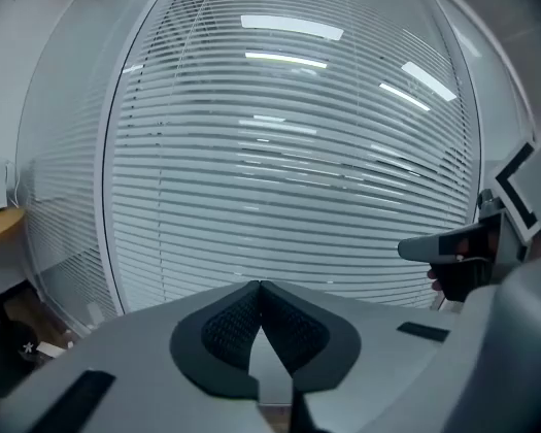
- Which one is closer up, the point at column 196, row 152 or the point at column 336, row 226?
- The point at column 196, row 152
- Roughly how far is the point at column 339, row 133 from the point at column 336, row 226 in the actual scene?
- ~18.2 cm
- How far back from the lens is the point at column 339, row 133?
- ~26.1 cm
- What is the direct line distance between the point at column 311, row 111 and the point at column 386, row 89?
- ~19.8 cm
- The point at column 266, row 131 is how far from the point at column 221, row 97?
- ~11.1 cm
